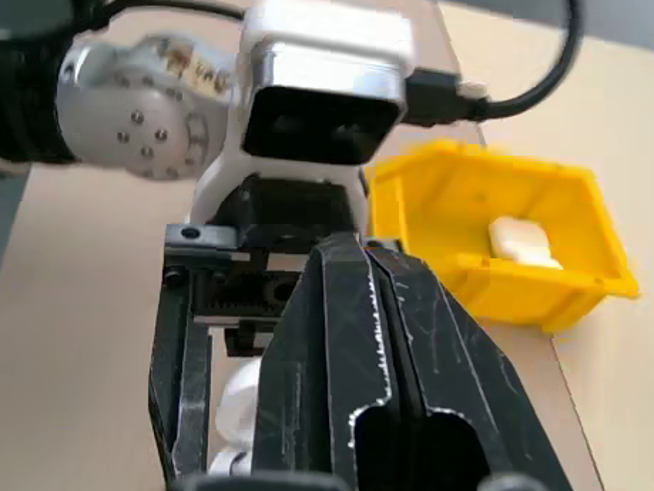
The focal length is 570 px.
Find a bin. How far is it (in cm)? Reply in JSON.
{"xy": [445, 217], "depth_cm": 45.5}
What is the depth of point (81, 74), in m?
0.241
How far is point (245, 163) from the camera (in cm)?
17.5
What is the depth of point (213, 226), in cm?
17.6
